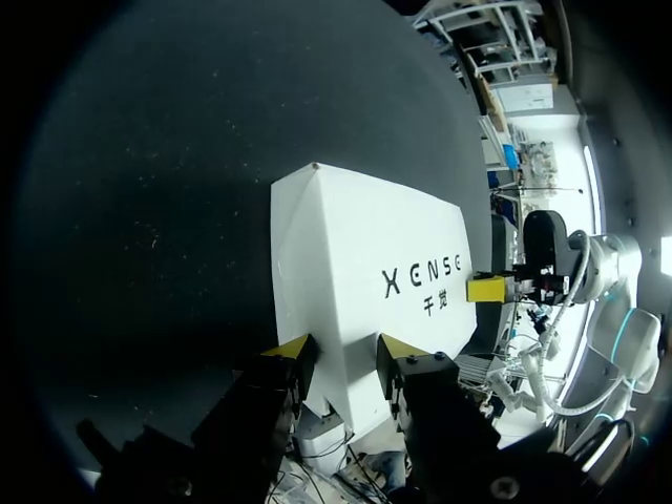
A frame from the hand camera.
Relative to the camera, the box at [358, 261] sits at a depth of 110 millimetres.
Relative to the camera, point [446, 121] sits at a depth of 319 millimetres.
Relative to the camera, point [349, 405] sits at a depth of 98 millimetres.
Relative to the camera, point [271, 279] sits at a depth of 126 millimetres.
